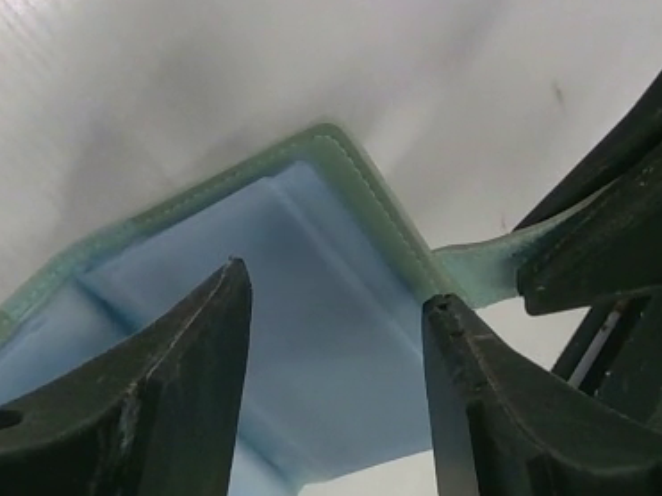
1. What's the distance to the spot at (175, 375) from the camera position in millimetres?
98 mm
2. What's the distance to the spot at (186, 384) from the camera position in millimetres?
100 mm
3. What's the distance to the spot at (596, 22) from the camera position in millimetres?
299 mm
